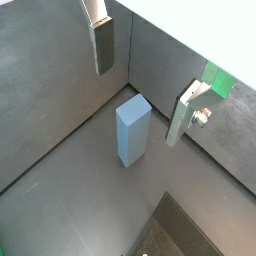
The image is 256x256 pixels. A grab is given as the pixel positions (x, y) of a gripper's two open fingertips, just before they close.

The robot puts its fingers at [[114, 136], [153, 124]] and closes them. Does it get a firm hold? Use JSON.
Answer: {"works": true}

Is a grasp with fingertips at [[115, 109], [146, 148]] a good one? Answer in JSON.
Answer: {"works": true}

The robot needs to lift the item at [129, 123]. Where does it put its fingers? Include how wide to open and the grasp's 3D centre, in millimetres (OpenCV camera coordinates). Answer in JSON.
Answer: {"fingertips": [[107, 130], [158, 123]], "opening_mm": 87, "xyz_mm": [14, -3, 266]}

